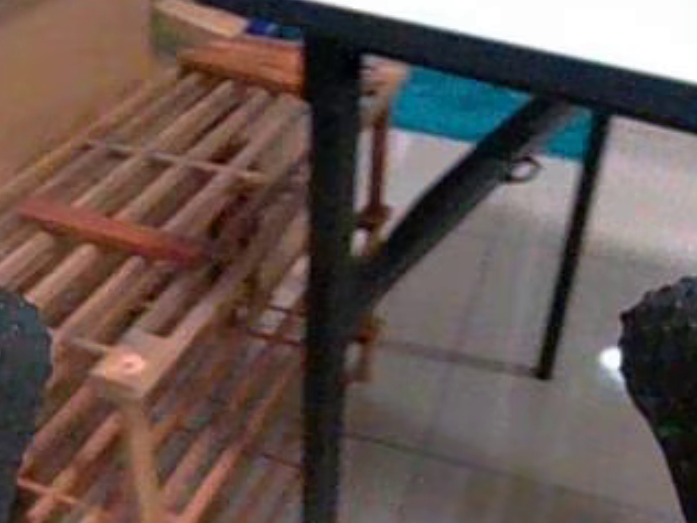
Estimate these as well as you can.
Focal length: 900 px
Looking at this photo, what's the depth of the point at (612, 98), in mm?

374 mm

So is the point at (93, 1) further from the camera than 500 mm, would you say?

Yes

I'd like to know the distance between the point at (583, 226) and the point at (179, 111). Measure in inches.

20 in

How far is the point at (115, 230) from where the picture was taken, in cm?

66 cm

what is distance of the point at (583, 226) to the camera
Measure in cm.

108 cm

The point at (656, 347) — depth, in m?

0.10 m

